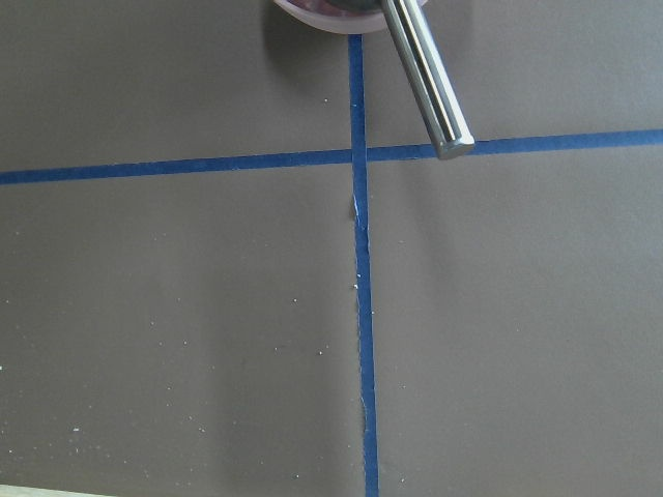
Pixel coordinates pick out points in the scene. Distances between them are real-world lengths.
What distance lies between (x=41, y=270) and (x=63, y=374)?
0.274 feet

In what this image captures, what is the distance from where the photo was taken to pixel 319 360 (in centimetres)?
35.3

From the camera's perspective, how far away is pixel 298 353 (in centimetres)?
35.4

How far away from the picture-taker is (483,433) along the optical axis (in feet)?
1.115

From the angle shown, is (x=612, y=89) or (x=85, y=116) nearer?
(x=612, y=89)

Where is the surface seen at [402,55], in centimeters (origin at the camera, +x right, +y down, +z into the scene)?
(3.5, -9.7, 24.2)

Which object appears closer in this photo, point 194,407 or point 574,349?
point 574,349

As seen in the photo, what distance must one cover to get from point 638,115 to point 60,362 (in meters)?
0.462

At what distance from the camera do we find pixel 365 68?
344mm

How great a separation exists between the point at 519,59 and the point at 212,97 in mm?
221

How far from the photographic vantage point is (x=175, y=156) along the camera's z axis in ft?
1.187

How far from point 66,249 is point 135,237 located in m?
0.058

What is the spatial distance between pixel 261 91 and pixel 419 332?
210mm

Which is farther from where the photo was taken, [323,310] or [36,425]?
[36,425]

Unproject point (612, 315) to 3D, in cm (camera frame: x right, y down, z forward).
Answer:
(19.2, 4.7, 32.8)

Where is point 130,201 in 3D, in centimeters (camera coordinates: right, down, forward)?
(-15.5, -3.5, 36.7)

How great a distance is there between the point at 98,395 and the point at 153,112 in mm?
223

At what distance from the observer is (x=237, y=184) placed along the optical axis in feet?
1.170

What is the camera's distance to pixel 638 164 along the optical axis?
32.3 centimetres

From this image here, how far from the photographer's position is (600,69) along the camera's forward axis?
0.325m

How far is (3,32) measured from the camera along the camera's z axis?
0.377 meters
